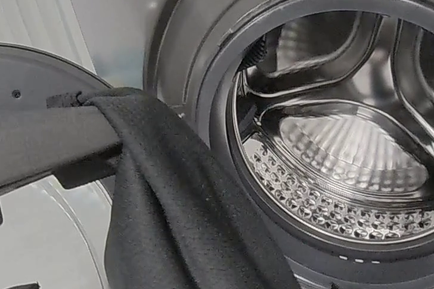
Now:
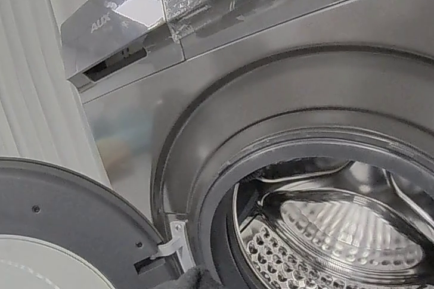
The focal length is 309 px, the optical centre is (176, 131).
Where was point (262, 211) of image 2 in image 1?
[259, 129]
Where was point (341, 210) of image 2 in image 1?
[343, 128]
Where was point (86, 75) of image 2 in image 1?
out of view
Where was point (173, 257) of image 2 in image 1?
hidden
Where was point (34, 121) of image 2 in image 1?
hidden
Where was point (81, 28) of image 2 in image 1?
out of view
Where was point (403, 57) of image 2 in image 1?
out of view
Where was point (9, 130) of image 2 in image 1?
out of view
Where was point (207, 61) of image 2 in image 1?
out of view
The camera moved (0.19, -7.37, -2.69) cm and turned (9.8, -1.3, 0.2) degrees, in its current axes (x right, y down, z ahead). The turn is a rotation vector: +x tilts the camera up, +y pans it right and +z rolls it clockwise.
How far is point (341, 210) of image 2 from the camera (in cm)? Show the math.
In image 1: (343, 128)
Lens distortion: too large to triangulate
Depth: about 54.3 cm
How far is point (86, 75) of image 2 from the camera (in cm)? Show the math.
In image 1: out of view, so can't triangulate
Depth: about 40.2 cm
